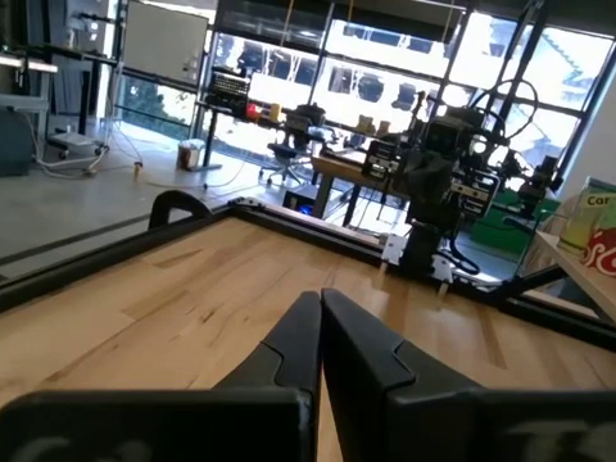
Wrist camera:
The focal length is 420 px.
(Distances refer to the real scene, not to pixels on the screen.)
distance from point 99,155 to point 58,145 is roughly 0.370 metres
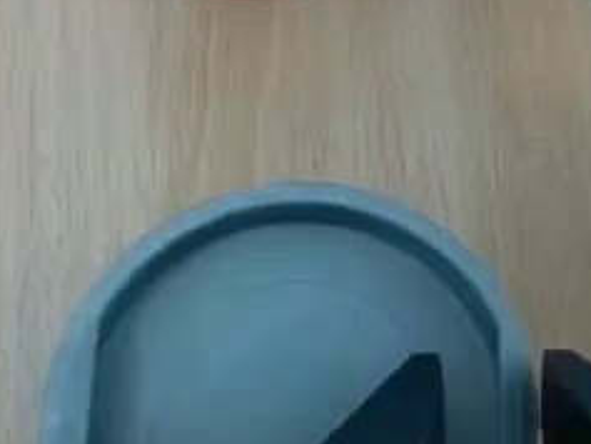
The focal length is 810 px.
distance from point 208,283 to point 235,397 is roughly 0.017 metres
